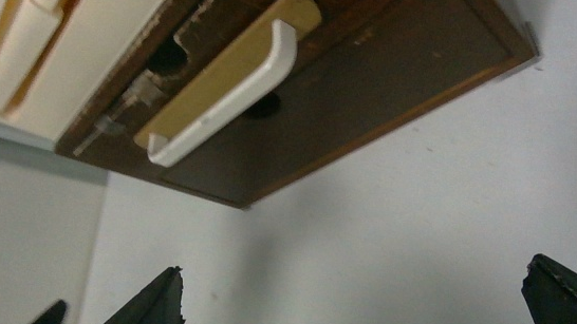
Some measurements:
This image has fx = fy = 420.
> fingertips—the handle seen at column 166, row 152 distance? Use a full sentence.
The handle seen at column 166, row 152 is located 247 millimeters from the end effector's fingertips.
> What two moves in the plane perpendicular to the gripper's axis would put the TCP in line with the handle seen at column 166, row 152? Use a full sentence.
Aligning the claw with the handle seen at column 166, row 152 in the tool frame takes 111 millimeters left and 74 millimeters down.
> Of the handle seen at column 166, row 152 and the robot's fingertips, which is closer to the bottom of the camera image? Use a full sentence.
The robot's fingertips are closer to the bottom edge than the handle seen at column 166, row 152.
